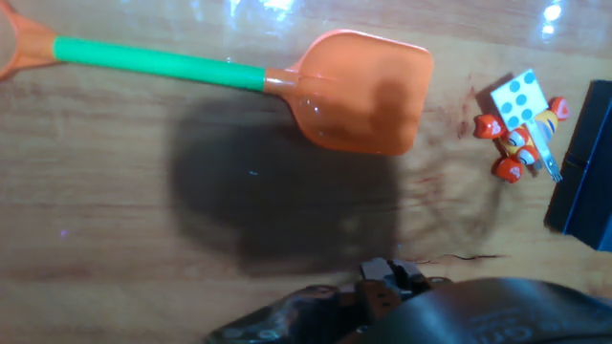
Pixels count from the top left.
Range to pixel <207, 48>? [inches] 14.8 in
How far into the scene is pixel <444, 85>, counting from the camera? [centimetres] 40.8 cm
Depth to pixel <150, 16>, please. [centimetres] 36.3 cm
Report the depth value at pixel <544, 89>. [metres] 0.419 m
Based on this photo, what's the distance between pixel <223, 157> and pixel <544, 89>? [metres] 0.314 m
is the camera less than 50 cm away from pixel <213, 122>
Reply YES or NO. YES
